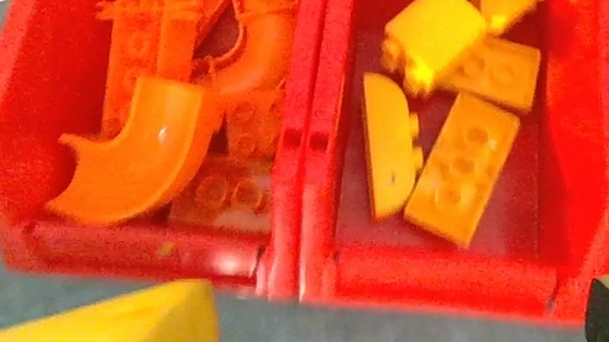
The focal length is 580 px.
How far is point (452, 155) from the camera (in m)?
0.26
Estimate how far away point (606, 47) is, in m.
0.23
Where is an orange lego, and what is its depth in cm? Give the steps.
Location: (126, 176)
Opposite edges: (56, 213), (214, 94)
Size in pixels = sqrt((214 - 56)**2 + (213 - 94)**2) = 198 px
True size ~ 8.3 cm
Distance from the camera = focal length * true size / size in pixels = 580 * 8.3 / 198 = 24.3 cm
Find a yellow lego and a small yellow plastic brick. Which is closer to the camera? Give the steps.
Yellow lego: at (500, 69), depth ~ 29.4 cm
Small yellow plastic brick: at (470, 152), depth ~ 26.6 cm
Depths: 26.6 < 29.4
Closer to the camera: small yellow plastic brick
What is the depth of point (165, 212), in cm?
25.2
